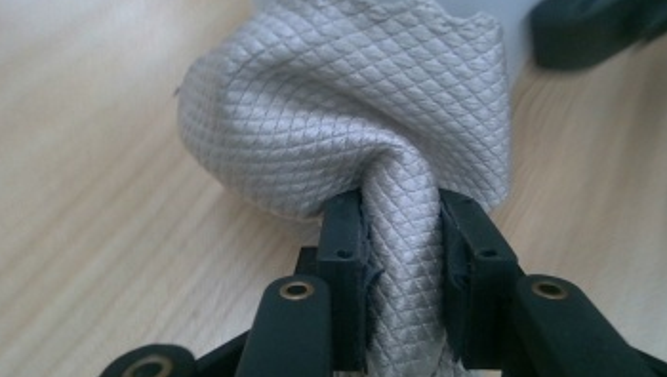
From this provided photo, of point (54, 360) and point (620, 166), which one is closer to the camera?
point (54, 360)

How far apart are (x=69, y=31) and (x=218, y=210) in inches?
5.06

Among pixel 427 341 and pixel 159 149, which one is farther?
pixel 159 149

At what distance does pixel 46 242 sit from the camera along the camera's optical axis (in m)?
0.155

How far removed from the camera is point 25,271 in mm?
149

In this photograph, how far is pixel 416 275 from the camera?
0.076 metres

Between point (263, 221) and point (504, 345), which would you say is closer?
point (504, 345)

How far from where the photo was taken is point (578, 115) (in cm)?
19.1

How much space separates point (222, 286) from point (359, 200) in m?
0.081

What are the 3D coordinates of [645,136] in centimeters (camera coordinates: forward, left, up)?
(18.6, -14.7, 2.5)

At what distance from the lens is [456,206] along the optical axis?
0.084m

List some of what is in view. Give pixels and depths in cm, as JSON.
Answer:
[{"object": "pale grey quilted cloth", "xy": [353, 117], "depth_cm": 8.3}]

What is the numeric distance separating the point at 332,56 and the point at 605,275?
140 mm

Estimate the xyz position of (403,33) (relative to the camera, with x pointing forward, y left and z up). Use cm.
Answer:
(7.6, -1.3, 2.9)

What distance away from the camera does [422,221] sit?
0.263 feet

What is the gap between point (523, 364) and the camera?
0.059 meters

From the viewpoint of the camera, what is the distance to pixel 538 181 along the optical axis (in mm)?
172
